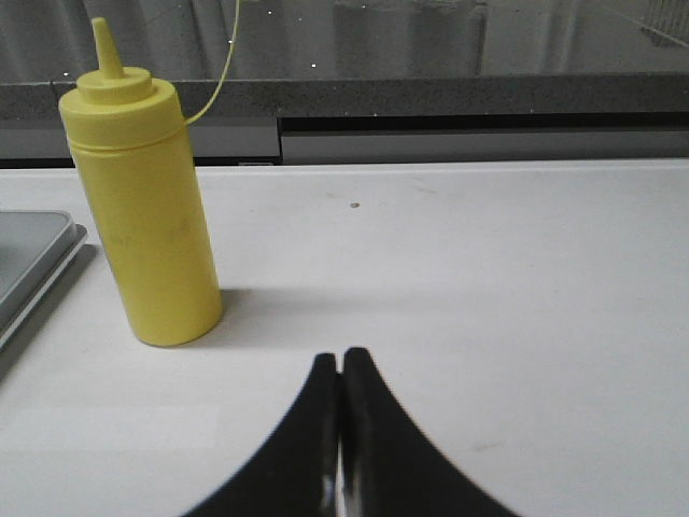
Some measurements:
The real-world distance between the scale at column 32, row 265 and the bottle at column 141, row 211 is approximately 137 millimetres.
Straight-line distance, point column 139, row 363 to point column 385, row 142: 349 millimetres.
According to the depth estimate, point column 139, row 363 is 346 millimetres from the camera.
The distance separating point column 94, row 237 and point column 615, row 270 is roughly 436 millimetres.
